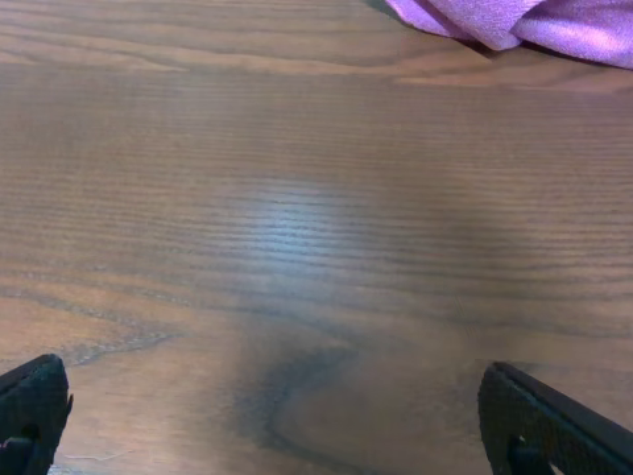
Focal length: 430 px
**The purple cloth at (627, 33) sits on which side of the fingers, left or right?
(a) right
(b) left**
a

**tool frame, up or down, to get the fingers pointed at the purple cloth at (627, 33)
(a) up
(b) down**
a

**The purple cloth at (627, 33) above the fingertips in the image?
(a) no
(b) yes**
b

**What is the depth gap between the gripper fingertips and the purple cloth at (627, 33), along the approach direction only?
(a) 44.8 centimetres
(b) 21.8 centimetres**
b

